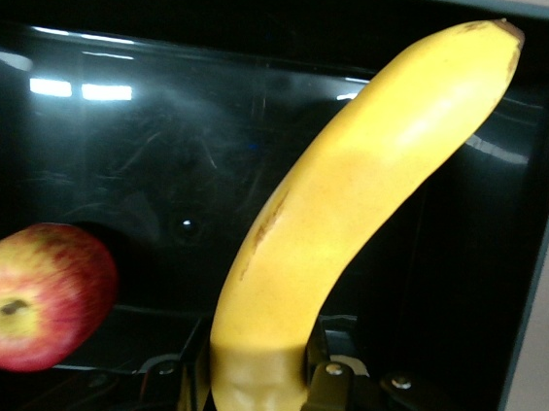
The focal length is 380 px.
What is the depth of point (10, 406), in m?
0.234
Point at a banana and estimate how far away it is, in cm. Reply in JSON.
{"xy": [436, 92], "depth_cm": 11.2}
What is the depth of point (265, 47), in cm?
20.3
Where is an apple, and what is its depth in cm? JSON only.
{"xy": [43, 285], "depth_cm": 17.9}
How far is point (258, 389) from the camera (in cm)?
13.3
